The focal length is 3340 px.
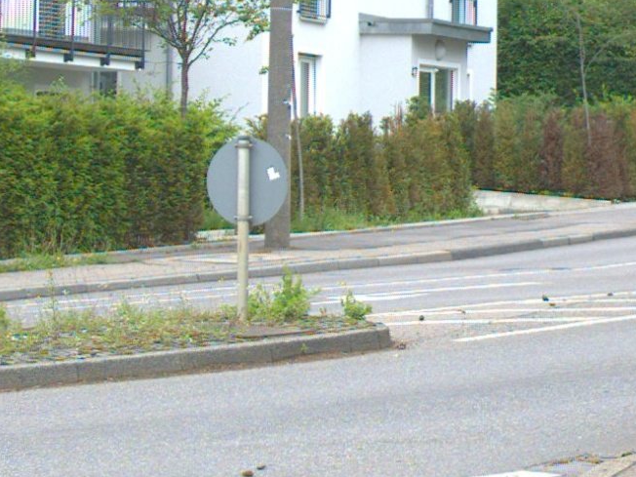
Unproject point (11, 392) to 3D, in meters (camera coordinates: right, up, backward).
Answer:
(-1.70, -0.85, -18.56)

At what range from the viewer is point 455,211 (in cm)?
4929

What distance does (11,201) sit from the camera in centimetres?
3641

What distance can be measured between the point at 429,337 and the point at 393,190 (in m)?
23.6

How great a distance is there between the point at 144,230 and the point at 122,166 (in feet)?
3.07

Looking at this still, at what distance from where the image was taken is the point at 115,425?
16.9m

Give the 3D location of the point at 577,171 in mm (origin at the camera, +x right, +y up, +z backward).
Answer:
(4423, 1141, -56978)

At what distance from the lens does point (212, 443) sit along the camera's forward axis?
16188mm

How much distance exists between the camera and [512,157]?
2266 inches

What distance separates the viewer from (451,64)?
208ft

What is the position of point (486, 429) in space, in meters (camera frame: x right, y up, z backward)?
(0.85, -0.96, -16.93)

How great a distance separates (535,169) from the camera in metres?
57.3

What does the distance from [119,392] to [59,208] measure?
18419 mm

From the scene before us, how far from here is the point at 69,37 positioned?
49885mm

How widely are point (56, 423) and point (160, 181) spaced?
22.2 metres

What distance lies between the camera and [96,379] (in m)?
19.2
